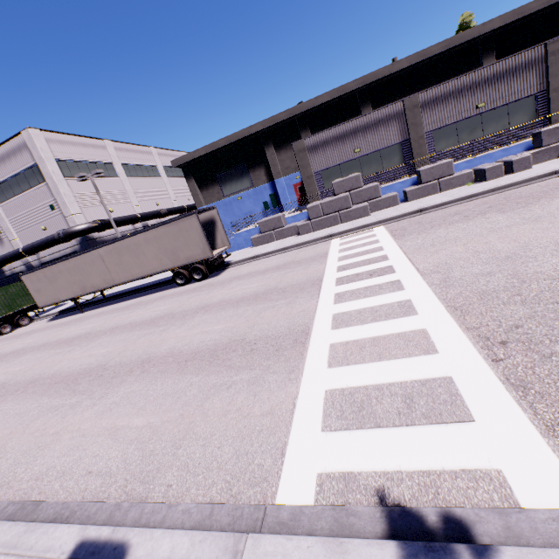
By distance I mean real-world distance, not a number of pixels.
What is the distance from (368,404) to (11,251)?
3601 centimetres

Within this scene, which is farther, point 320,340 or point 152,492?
point 320,340

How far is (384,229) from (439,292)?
8737 millimetres

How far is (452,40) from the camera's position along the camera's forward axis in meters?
23.0

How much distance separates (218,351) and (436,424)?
5192 mm

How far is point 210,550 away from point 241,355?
408cm

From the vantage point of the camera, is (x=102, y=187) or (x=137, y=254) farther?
(x=102, y=187)

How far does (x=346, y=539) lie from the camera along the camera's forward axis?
93.8 inches

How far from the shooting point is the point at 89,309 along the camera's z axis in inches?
827

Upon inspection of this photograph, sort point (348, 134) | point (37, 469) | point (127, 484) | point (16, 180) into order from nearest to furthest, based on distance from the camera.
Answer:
1. point (127, 484)
2. point (37, 469)
3. point (348, 134)
4. point (16, 180)

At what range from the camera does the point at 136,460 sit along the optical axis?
448 centimetres

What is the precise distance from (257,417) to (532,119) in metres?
24.9

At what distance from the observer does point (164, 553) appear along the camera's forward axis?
108 inches

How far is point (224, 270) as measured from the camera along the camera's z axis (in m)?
18.4

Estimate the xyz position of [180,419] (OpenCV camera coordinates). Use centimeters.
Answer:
(-181, 256, 511)

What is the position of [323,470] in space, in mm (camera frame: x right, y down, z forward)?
(526, 2276, 3334)

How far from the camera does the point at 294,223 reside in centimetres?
2123

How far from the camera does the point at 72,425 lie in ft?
20.1

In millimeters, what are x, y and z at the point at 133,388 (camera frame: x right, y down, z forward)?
(-3592, 2670, 6863)

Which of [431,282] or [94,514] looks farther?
[431,282]

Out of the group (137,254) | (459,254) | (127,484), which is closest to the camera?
(127,484)

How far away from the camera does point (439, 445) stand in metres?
3.18

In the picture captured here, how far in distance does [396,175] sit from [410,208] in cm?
580
